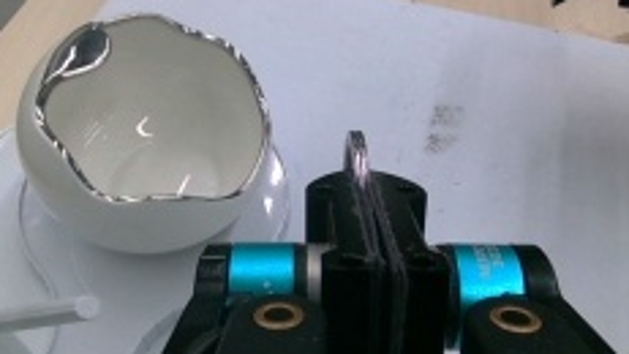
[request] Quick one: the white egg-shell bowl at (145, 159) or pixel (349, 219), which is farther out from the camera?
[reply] the white egg-shell bowl at (145, 159)
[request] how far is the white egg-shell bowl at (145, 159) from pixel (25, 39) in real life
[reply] roughly 21.2 centimetres
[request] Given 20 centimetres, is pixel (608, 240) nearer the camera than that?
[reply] no
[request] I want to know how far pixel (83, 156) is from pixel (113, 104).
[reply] roughly 3.6 centimetres
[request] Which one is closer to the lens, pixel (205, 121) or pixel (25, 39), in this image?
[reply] pixel (205, 121)
